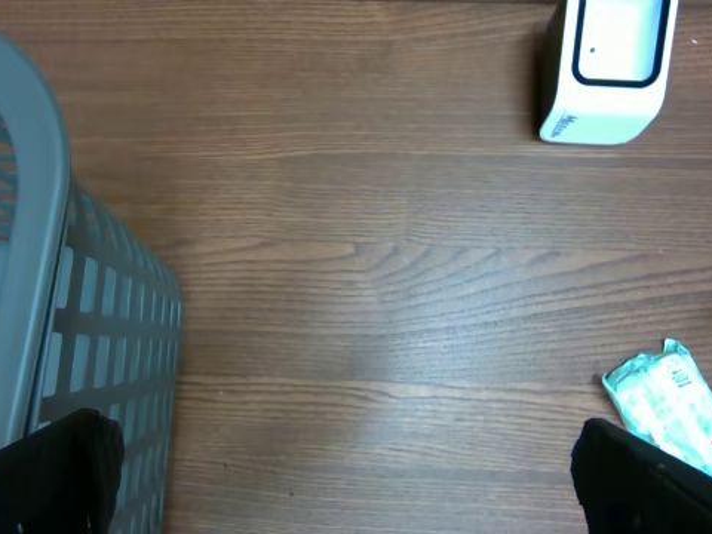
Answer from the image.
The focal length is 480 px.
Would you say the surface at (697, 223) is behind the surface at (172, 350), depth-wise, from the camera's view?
yes

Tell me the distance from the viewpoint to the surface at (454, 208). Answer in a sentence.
The surface at (454, 208) is at a depth of 44.7 cm.

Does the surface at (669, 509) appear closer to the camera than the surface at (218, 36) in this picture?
yes

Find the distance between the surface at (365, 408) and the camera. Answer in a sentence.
From the lens, the surface at (365, 408) is about 41.3 cm away.

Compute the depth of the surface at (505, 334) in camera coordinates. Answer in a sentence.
Measured from the camera, the surface at (505, 334) is 42.6 cm away.

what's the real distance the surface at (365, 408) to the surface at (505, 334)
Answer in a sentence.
As the crow flies, the surface at (365, 408) to the surface at (505, 334) is 13.8 cm.

